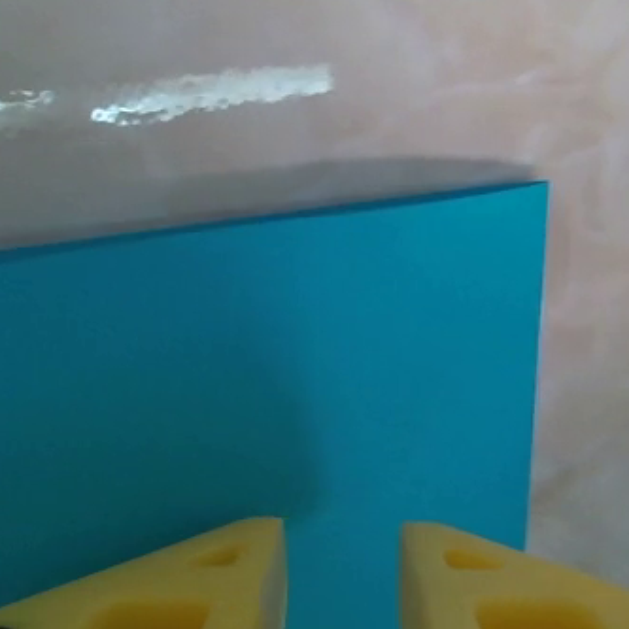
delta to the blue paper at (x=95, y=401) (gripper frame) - Left 1 in / up 1 in / forward 0 in
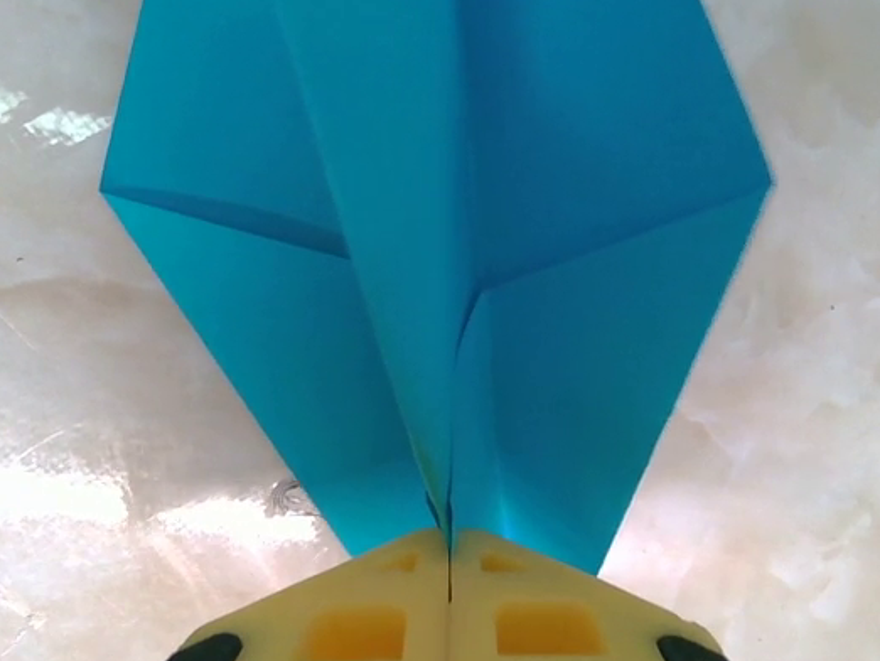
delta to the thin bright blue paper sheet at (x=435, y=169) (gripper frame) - Left 0 in / up 2 in / forward 1 in
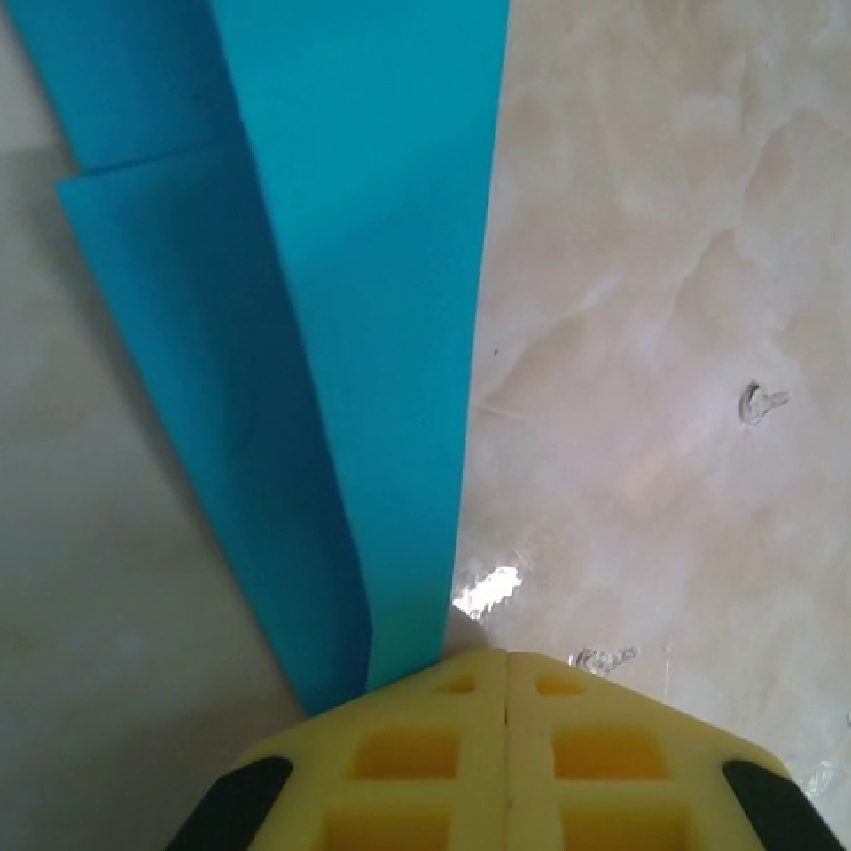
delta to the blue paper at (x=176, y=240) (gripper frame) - Left 1 in / up 2 in / back 0 in
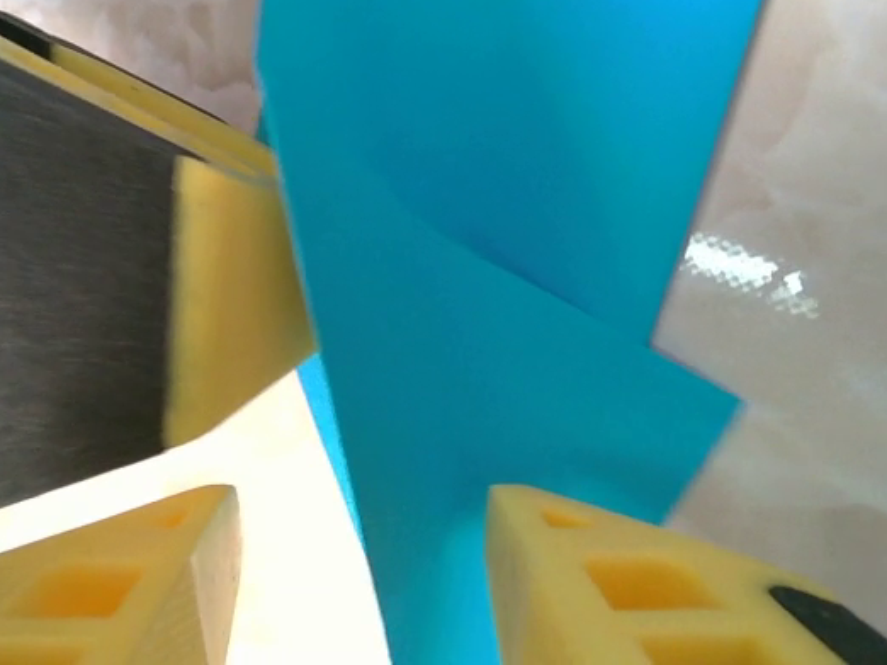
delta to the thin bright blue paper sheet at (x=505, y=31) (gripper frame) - Right 1 in / up 2 in / forward 2 in
